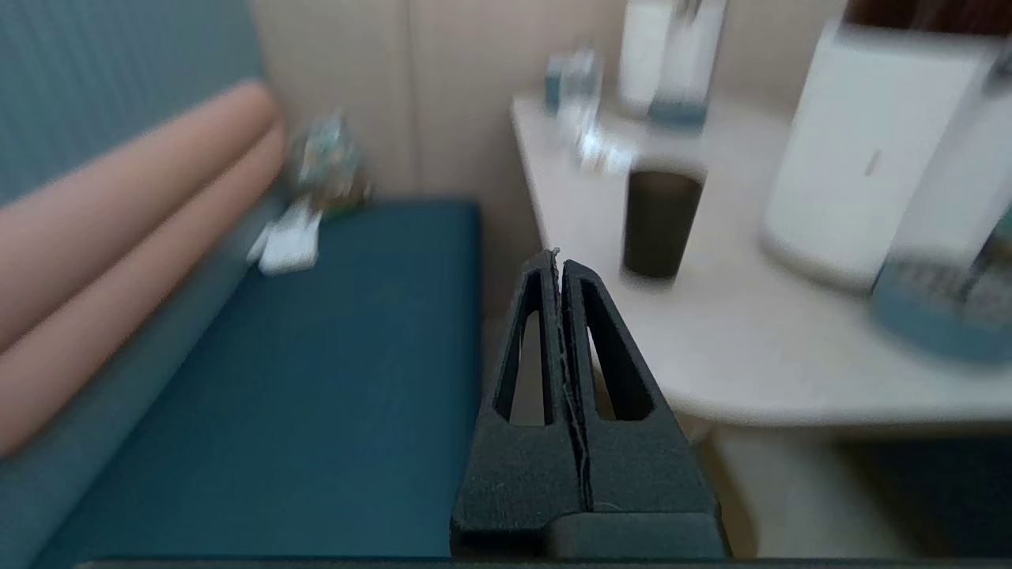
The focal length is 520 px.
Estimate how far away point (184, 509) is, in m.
0.589
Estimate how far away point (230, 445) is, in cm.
67.0
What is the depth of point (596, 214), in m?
0.714
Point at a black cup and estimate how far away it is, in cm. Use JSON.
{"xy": [666, 192], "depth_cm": 48.9}
